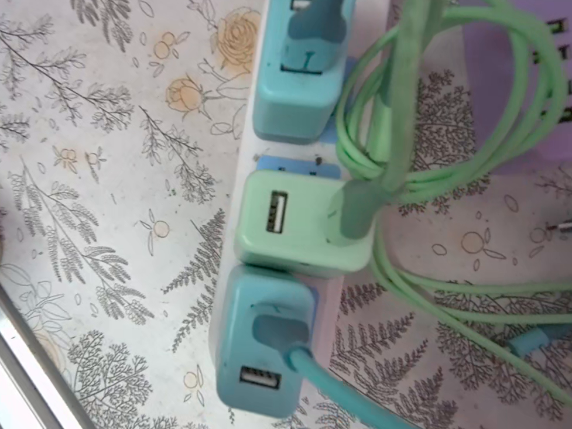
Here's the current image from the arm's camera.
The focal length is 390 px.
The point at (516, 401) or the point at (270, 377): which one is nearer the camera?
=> the point at (270, 377)
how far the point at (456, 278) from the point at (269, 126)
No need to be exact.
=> 11 cm
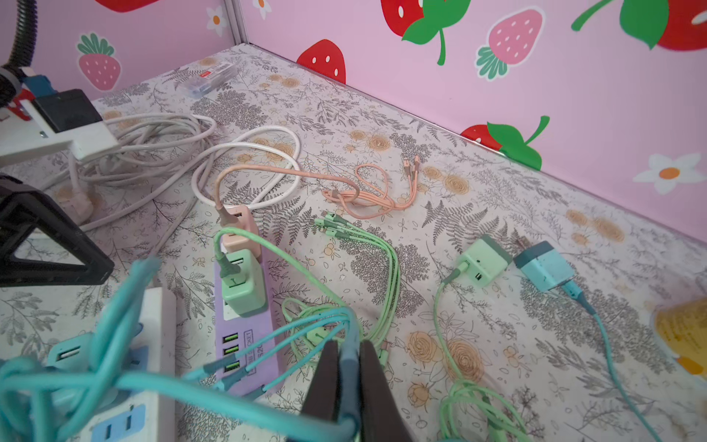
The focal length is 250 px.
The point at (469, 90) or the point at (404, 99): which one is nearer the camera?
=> the point at (469, 90)
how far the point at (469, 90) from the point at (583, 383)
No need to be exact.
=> 42 cm
